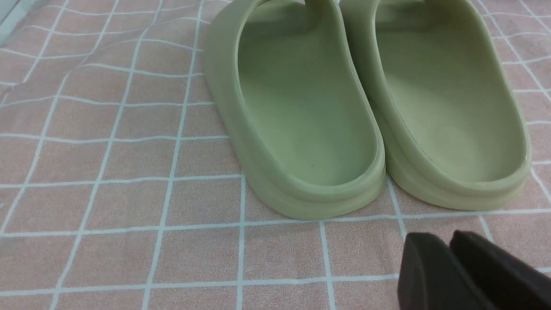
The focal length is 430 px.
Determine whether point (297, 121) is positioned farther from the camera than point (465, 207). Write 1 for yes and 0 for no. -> 1
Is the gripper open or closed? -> Closed or nearly closed
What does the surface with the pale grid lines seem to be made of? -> It seems to be made of woven fabric.
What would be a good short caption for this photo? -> A pair of footwear sits on a checked surface, with dark gripper tips at the lower right.
